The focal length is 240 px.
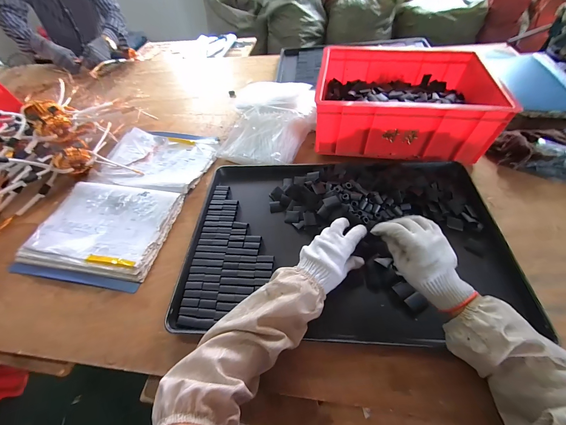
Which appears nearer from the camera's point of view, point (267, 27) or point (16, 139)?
point (16, 139)

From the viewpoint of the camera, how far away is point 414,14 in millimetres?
2021

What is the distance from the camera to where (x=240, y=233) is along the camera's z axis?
20.20 inches

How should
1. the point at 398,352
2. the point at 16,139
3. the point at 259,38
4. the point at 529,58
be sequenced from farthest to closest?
the point at 259,38, the point at 529,58, the point at 16,139, the point at 398,352

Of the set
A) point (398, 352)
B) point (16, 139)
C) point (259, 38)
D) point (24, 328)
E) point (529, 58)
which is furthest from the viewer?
point (259, 38)

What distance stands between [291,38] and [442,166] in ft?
6.613

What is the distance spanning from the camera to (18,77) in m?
1.169

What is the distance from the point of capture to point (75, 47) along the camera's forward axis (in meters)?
1.279

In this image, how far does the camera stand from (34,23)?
3.774 feet

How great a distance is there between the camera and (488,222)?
0.469m

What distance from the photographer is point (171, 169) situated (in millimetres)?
678

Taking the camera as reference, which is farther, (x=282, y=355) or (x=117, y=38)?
(x=117, y=38)

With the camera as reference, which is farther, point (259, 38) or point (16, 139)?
point (259, 38)

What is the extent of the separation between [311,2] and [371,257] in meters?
2.441

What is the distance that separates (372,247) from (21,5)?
178.7cm

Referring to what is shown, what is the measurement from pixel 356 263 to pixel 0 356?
658 millimetres

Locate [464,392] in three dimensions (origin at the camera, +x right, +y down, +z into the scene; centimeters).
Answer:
(24.4, 24.1, 32.7)

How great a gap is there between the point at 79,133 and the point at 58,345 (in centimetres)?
62.0

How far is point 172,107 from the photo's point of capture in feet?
2.979

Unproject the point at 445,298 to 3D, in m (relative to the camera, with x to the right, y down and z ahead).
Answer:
(0.222, 0.118, 0.332)

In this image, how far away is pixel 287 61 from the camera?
1043 millimetres

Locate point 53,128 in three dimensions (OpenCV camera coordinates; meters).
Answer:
(-0.601, -0.220, 0.638)

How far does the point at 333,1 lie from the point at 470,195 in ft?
7.695
